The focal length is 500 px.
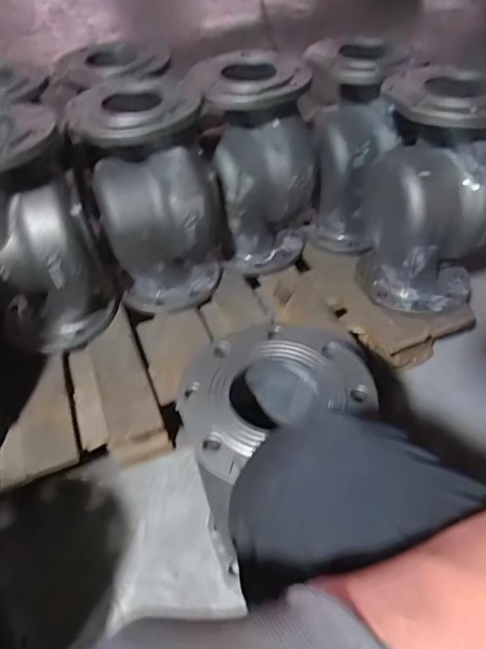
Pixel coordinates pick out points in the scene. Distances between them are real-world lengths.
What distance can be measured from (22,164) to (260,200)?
551 mm

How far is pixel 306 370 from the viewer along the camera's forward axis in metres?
0.570

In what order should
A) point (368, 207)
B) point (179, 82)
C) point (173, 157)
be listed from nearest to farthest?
point (173, 157), point (179, 82), point (368, 207)

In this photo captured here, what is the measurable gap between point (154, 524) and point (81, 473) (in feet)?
0.530

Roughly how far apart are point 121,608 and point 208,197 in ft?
2.177

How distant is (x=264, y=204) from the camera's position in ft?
3.655

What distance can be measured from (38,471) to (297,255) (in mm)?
655

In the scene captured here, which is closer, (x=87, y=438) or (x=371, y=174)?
(x=87, y=438)

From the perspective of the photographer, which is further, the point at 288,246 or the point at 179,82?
the point at 288,246

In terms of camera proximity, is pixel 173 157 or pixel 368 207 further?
pixel 368 207

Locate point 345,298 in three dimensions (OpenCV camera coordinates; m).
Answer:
(0.208, -0.052, 1.006)

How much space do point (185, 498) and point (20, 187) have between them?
56.5 centimetres

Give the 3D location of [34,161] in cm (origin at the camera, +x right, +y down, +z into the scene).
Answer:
(-30.3, -23.7, 72.0)

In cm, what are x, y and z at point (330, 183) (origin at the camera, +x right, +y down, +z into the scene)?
(17.1, -27.5, 96.5)

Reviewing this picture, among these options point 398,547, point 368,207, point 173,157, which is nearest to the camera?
point 398,547

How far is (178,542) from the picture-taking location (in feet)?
2.655

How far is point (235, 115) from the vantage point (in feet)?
2.595

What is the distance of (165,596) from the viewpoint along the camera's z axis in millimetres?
749

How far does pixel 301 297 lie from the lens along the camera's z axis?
1.008 meters

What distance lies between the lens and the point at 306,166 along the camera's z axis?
0.940 metres

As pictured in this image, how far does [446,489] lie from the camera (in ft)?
1.028

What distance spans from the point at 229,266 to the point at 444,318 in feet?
1.441

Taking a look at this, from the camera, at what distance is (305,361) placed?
0.575 meters
